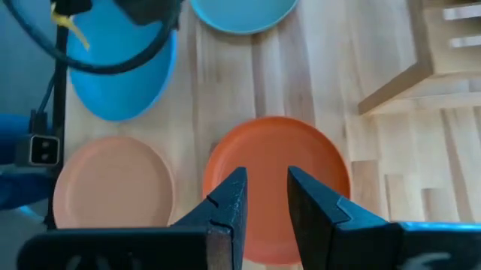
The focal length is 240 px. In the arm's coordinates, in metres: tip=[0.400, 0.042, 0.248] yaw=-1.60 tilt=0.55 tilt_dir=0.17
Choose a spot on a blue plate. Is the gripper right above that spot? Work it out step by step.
Blue plate: pixel (239, 17)
Going straight down, the gripper lands at: (272, 178)
Offset right in the picture ≈ -0.050 m
Offset up in the picture ≈ 0.259 m
Picture right, in the arm's axes = (cos(yaw), sin(yaw)) = (cos(-1.60), sin(-1.60)) = (-0.029, -1.000)
Picture up, in the arm's axes = (-sin(yaw), cos(yaw)) = (1.000, -0.029)
Move = offset right · picture right + offset up · picture up = -0.050 · (-0.029, -1.000) + 0.259 · (1.000, -0.029) = (0.260, 0.042) m
Target = tip + move = (0.400, 0.042) + (0.260, 0.042) = (0.660, 0.084) m
Length of the move = √(0.260² + 0.042²) = 0.263 m
Lined up (within 0.02 m)? 0.263 ≥ 0.02, so no
